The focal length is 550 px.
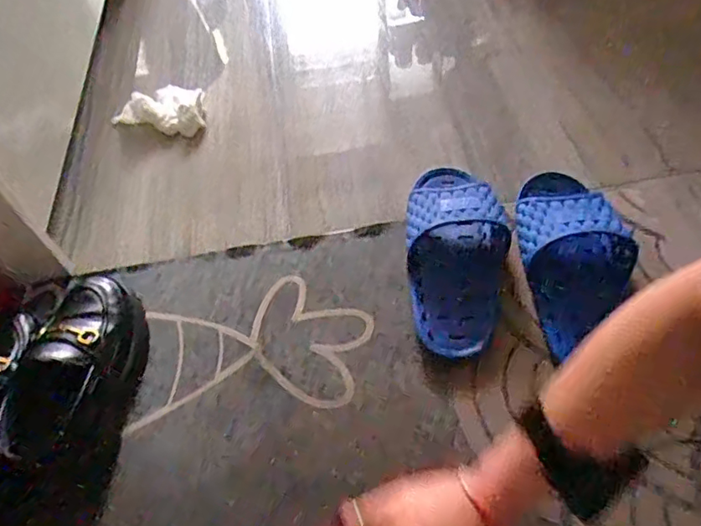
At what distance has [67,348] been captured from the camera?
543mm

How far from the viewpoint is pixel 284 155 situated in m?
0.792

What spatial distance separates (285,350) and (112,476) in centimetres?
20.3

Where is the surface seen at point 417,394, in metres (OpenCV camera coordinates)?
(0.068, 0.134, 0.562)

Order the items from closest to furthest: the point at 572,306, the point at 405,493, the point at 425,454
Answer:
the point at 405,493, the point at 425,454, the point at 572,306

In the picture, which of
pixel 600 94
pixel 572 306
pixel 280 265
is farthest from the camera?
pixel 600 94

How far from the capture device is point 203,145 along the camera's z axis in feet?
2.749

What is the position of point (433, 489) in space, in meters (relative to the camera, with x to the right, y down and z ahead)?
(0.067, 0.183, 0.447)

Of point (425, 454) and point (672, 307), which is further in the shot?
point (425, 454)

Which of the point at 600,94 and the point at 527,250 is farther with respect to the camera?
the point at 600,94

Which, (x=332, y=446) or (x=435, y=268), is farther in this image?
(x=435, y=268)

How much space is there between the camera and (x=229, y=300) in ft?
2.139

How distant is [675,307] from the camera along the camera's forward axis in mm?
365

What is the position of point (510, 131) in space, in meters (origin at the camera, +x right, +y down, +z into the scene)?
(0.227, -0.187, 0.785)

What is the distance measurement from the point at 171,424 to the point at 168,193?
0.371 m

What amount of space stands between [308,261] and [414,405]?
0.217m

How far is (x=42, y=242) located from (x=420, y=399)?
0.462m

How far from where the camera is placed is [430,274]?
63.4 centimetres

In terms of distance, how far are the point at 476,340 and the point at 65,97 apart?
0.783 meters

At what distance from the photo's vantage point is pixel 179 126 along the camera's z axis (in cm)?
82.7

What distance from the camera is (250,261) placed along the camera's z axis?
2.240 feet

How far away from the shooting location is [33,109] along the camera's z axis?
880 millimetres

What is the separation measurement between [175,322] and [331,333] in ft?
0.594
